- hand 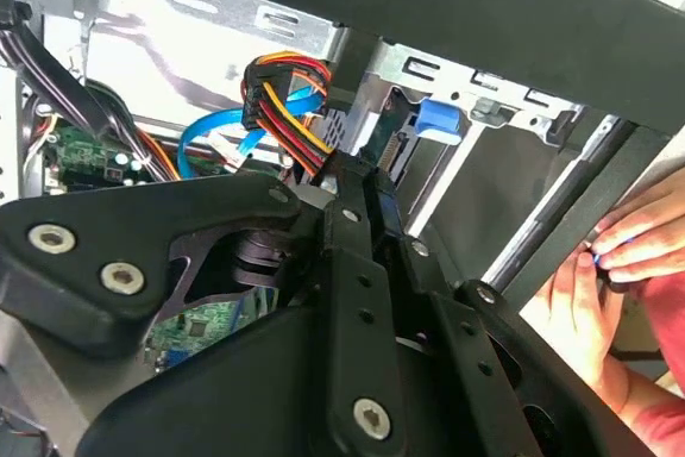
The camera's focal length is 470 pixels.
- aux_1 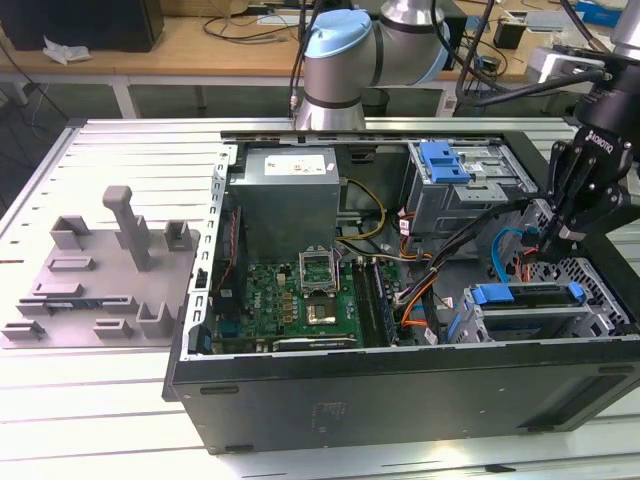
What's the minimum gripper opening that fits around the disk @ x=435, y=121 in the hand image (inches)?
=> 0.5 inches
